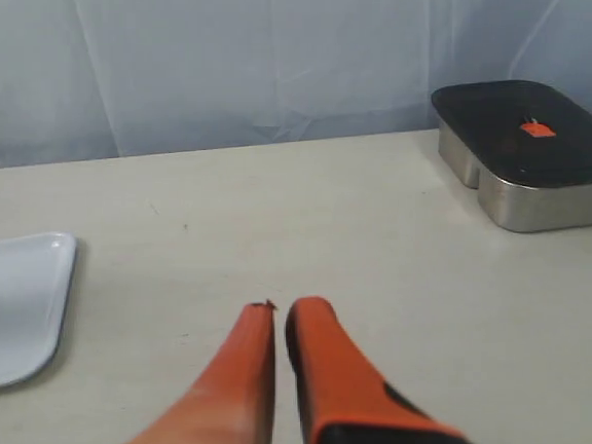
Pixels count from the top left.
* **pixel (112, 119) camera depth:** 0.722 meters.
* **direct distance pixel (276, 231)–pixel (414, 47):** 0.359 meters.
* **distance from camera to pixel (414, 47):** 0.711 meters.
